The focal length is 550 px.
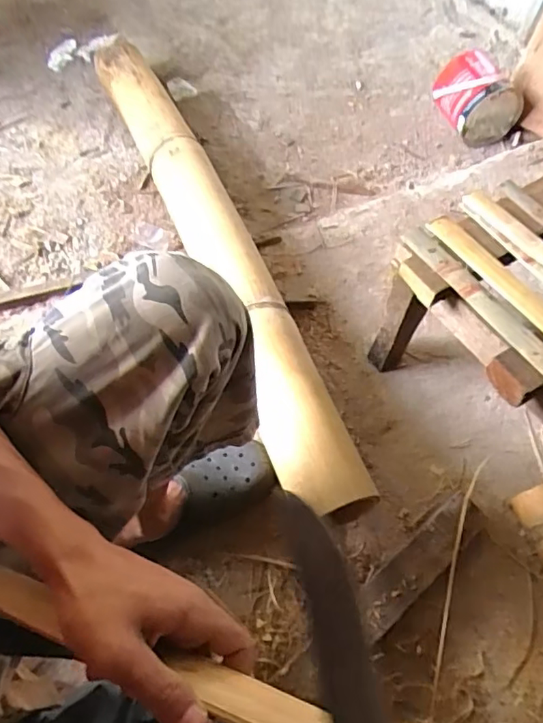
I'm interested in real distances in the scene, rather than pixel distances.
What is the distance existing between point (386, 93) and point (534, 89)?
14.39 inches

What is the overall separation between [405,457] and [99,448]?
0.621 meters

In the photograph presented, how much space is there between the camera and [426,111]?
1.391 m

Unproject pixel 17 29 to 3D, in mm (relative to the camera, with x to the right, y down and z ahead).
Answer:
(-669, -874, 1437)

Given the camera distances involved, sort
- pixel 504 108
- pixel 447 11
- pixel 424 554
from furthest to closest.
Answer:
pixel 447 11 > pixel 504 108 > pixel 424 554

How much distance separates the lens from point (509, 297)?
68.5 cm

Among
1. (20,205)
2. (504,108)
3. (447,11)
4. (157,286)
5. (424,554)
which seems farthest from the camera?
(447,11)

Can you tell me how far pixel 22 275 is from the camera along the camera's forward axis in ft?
3.558

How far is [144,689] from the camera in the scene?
29.1 cm

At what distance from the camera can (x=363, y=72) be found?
1.500 meters

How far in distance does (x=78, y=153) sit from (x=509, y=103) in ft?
3.322

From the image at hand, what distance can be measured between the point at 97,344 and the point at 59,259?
2.578ft

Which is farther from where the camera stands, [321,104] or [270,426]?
[321,104]

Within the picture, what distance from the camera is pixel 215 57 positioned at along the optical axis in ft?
4.674

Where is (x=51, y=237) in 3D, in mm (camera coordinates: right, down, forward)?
(-457, -259, 1138)

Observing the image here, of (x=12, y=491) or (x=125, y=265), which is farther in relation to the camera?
(x=125, y=265)

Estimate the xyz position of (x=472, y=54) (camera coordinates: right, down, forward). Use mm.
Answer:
(483, -737, 1308)

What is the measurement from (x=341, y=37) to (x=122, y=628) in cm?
169.0

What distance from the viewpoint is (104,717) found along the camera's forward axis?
0.654 m

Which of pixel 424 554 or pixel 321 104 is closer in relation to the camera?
pixel 424 554

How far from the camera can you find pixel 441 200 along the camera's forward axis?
3.890 ft

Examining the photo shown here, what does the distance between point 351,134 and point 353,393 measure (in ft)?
2.432

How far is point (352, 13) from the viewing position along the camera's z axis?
1.615m
